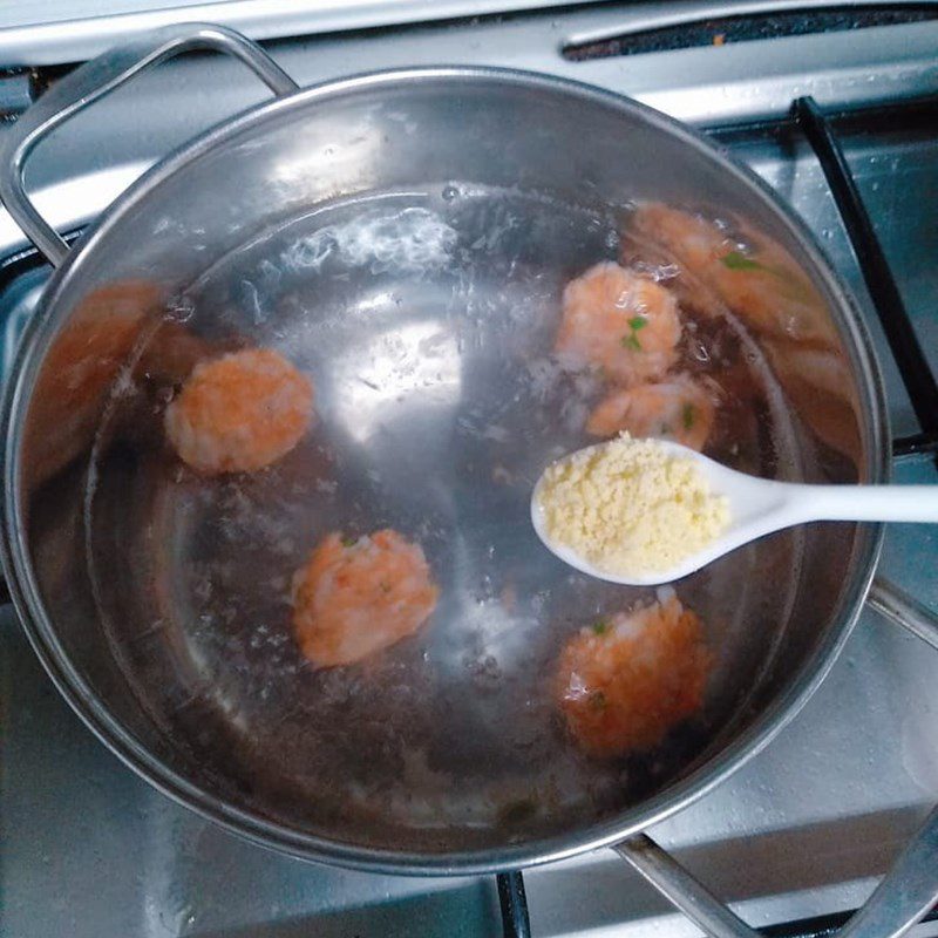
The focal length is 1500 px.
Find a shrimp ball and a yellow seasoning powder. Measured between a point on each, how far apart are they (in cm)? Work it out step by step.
Shrimp ball: pixel (632, 677), depth ≈ 35.0 cm
Yellow seasoning powder: pixel (630, 508), depth ≈ 33.6 cm
Offset in the image plane ≈ 4.0 cm
Depth offset = 35.0 - 33.6 = 1.4 cm
Distance = √(offset in the image plane² + depth offset²) = √(4.0² + 1.4²) = 4.2 cm
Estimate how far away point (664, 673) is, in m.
0.35
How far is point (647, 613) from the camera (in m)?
0.36
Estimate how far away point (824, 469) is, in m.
0.36
